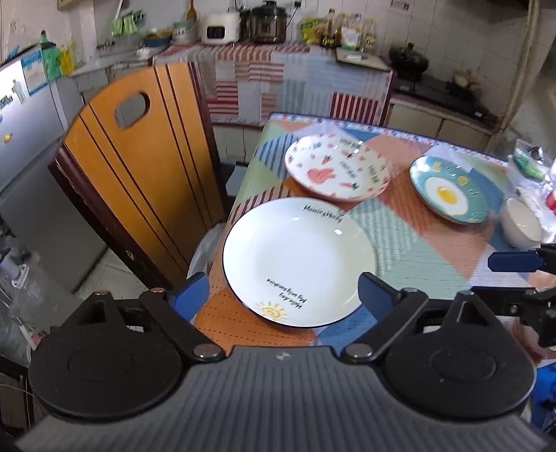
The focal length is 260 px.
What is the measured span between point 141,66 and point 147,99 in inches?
46.18

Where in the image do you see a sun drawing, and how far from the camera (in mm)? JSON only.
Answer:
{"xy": [271, 312], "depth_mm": 287}

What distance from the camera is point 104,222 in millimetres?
327

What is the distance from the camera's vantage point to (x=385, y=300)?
0.351 ft

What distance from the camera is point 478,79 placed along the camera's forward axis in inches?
48.73

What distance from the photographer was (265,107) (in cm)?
135.1

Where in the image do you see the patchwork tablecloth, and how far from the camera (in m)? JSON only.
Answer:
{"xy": [417, 243], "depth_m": 0.385}

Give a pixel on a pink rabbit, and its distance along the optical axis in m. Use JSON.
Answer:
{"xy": [318, 175], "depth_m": 0.473}

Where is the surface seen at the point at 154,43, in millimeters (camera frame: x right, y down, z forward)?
(-827, -1119, 1273)

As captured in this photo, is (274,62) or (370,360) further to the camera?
(274,62)

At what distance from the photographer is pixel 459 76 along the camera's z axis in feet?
3.789

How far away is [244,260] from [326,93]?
3.879ft

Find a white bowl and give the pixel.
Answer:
[521, 222]

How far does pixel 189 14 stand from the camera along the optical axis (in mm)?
1267

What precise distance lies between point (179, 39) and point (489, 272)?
1.860 meters

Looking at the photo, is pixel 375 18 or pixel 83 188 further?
pixel 375 18

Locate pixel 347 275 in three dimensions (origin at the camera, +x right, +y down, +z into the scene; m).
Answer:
(0.090, 0.083, 0.338)

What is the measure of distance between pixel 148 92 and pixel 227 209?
430 millimetres

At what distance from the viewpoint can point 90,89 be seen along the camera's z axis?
1320mm

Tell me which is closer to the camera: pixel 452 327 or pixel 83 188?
pixel 452 327

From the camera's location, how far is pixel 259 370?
0.053 m
